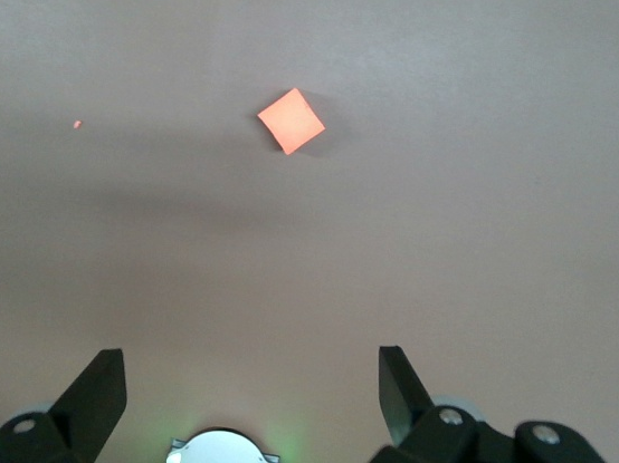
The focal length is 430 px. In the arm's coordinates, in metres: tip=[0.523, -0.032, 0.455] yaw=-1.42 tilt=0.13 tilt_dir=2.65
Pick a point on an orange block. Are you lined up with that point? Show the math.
Orange block: at (289, 117)
Going straight down, the gripper lands at: (296, 166)
Offset right in the image ≈ -0.007 m
Offset up in the image ≈ 0.070 m
Image right, in the arm's axes = (cos(yaw), sin(yaw)) = (cos(-1.42), sin(-1.42)) = (0.150, -0.989)
Image up, in the arm's axes = (-sin(yaw), cos(yaw)) = (0.989, 0.150)
Move = offset right * image right + offset up * image up = -0.007 * (0.150, -0.989) + 0.070 * (0.989, 0.150) = (0.068, 0.017) m
Goal = tip + move = (0.523, -0.032) + (0.068, 0.017) = (0.591, -0.015) m
Length of the move = sqrt(0.068^2 + 0.017^2) = 0.070 m
Lined up (within 0.02 m)? 0.070 >= 0.02, so no
